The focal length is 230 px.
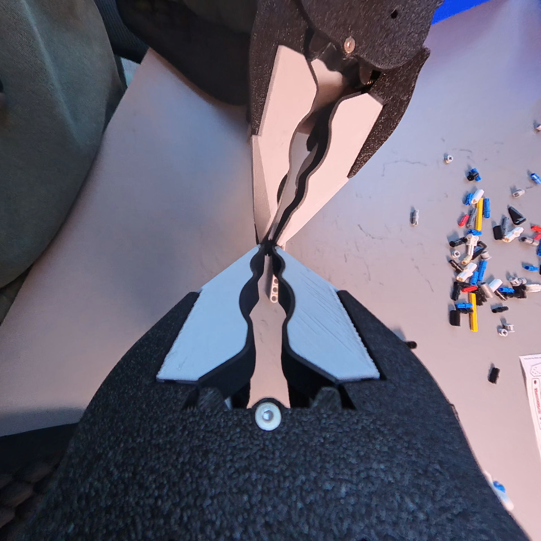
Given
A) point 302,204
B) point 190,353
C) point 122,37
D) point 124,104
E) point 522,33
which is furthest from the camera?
point 522,33

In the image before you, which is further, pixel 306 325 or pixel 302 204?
pixel 302 204

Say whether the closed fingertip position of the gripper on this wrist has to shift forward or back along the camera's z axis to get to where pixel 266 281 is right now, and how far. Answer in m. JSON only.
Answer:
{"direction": "forward", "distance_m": 0.063}

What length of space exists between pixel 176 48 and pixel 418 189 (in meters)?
0.286

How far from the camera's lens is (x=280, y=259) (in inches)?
4.76

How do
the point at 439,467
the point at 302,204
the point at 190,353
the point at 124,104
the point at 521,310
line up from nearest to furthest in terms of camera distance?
the point at 439,467, the point at 190,353, the point at 302,204, the point at 124,104, the point at 521,310

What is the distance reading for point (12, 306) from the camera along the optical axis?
0.180 metres

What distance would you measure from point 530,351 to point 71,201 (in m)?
0.475

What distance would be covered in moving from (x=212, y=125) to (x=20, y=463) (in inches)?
12.01

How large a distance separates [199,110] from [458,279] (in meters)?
0.323

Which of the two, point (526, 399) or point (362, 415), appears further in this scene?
point (526, 399)

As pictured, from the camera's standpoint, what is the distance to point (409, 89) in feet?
0.415

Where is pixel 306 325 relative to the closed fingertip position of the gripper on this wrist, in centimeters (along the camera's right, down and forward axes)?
(1.3, 3.4, -7.3)

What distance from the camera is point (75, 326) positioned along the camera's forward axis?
0.607 ft

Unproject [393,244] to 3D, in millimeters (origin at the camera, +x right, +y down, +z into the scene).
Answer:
(131, -28, 241)

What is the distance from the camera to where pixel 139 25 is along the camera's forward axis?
21.9cm

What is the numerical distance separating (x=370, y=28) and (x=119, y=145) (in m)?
0.214

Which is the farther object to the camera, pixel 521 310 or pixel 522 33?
pixel 522 33

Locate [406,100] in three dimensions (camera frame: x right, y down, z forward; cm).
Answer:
(7.7, -9.6, 12.9)

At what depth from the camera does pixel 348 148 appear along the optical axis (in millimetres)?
133

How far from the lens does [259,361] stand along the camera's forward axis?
20.3 centimetres

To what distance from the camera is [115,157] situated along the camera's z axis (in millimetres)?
209

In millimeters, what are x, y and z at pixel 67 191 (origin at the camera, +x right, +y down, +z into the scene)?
(-166, -65, 185)

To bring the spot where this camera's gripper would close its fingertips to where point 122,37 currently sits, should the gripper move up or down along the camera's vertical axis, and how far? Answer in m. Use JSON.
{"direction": "up", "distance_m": 0.284}

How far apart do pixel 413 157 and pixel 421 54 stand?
0.535 ft

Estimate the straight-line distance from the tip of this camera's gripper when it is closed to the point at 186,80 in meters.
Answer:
0.214

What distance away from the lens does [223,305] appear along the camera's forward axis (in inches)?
3.48
